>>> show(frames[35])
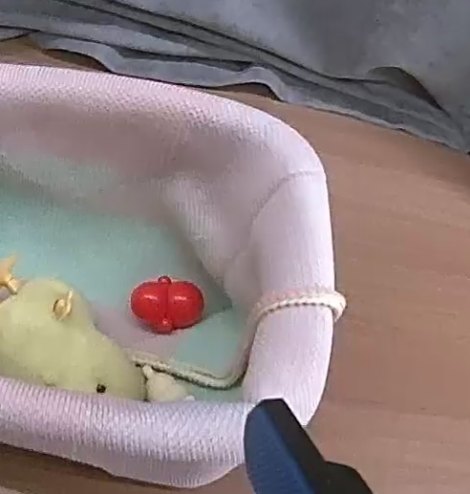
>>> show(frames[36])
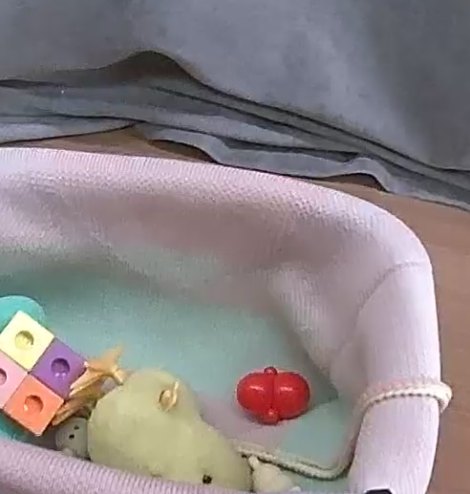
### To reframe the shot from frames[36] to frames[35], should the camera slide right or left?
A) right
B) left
A)

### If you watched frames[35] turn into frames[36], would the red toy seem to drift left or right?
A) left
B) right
B)

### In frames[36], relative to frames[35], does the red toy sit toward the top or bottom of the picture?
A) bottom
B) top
A)

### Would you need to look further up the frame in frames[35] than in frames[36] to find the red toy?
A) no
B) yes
B)

